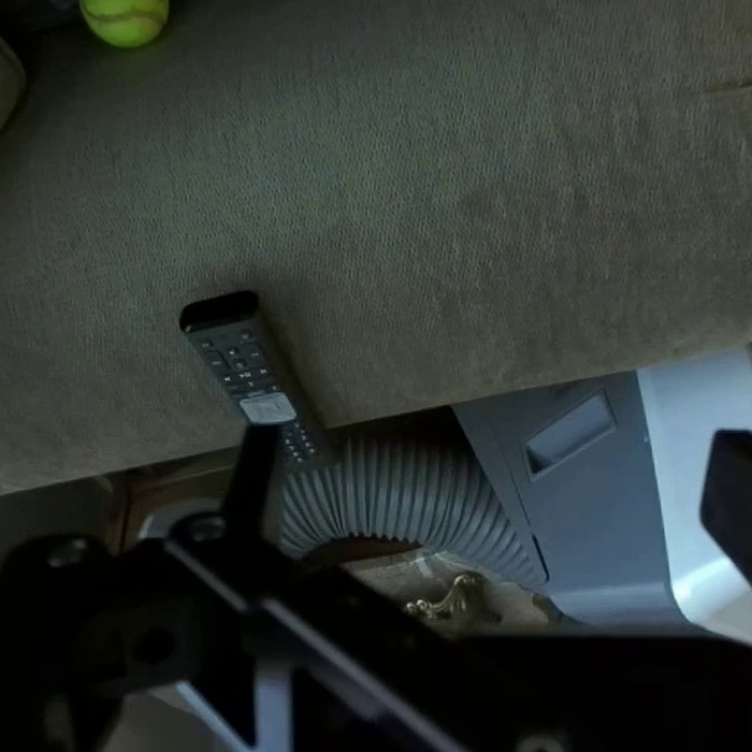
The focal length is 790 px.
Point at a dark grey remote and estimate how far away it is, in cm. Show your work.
Pixel: (230, 336)
Opposite edges: (230, 398), (289, 369)
Apparent size = sqrt((289 - 230)^2 + (398 - 369)^2) = 66 px
Real size: about 4.3 cm
Distance from the camera = focal length * real size / apparent size = 790 * 4.3 / 66 = 51.5 cm
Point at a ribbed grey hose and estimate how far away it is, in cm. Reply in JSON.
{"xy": [406, 490], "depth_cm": 82.9}
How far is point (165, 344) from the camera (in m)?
0.528
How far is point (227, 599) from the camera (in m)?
0.101
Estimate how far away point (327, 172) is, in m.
0.506
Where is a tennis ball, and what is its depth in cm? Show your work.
Pixel: (115, 17)
Opposite edges: (82, 13), (168, 13)
Apparent size = 168 - 82 = 86 px
Real size: about 5.9 cm
Distance from the camera = focal length * real size / apparent size = 790 * 5.9 / 86 = 54.2 cm
